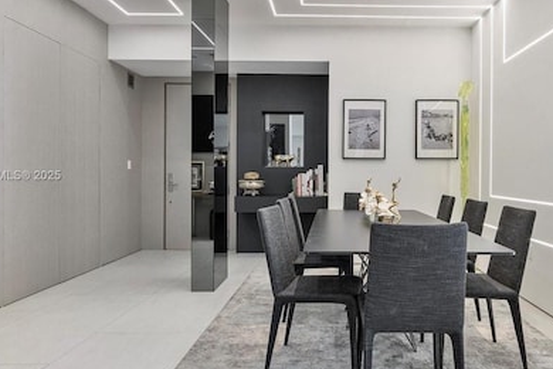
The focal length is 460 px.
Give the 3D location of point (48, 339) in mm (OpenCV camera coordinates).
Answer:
(-1601, 1107, 3533)

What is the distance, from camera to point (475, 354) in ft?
9.44

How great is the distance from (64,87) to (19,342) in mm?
2989

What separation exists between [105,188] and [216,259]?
234 centimetres

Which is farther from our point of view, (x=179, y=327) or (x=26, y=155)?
(x=26, y=155)

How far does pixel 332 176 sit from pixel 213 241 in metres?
1.98

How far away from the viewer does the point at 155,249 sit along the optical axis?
767 cm

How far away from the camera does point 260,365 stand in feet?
9.37

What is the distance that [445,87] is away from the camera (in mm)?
5891

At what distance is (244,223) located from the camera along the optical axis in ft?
22.9

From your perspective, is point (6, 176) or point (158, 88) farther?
point (158, 88)

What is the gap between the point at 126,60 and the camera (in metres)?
6.44

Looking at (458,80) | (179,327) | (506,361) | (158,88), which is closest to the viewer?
(506,361)

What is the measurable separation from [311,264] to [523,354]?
162cm

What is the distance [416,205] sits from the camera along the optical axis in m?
6.00

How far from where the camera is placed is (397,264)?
6.68 feet

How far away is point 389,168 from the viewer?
603cm

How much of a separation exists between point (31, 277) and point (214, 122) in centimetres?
236

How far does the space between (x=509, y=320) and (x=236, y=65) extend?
4.77 m

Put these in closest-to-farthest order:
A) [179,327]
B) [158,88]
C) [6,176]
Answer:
[179,327] < [6,176] < [158,88]

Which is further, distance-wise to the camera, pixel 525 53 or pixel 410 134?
pixel 410 134

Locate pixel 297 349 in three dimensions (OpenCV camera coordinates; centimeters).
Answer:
(15, 110, 310)

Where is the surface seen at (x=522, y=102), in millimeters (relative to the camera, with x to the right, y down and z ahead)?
(2389, -792, 4184)
